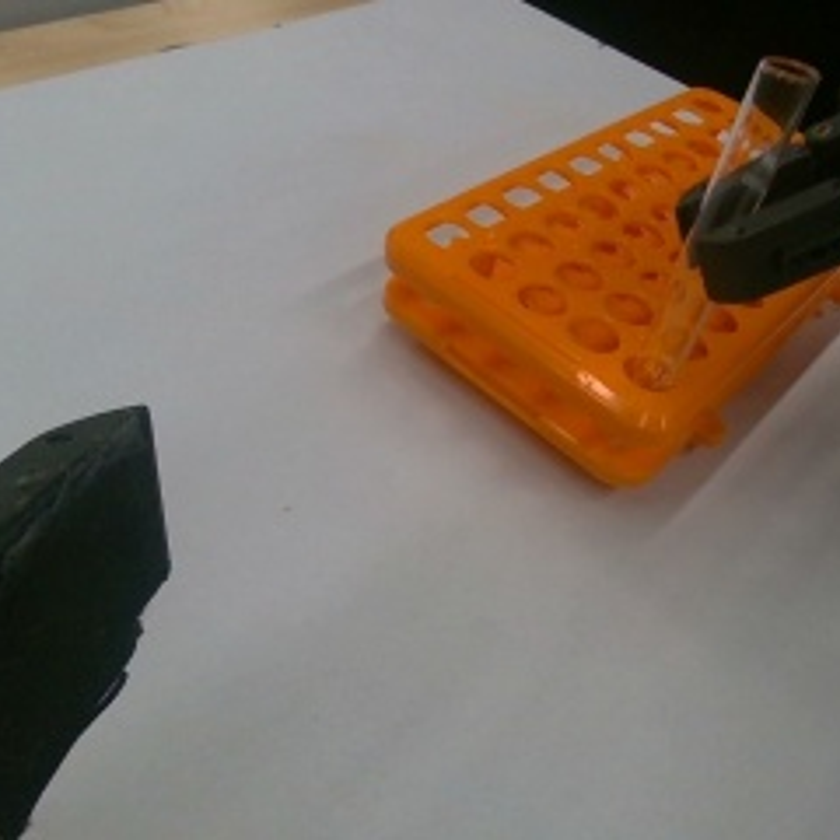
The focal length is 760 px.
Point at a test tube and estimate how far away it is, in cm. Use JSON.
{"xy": [782, 85], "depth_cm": 18.8}
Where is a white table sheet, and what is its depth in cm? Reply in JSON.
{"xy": [477, 649], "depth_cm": 22.6}
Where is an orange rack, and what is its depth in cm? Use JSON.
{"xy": [530, 288], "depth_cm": 26.8}
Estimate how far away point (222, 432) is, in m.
0.263
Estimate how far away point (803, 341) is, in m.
0.352
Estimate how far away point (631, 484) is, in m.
0.258
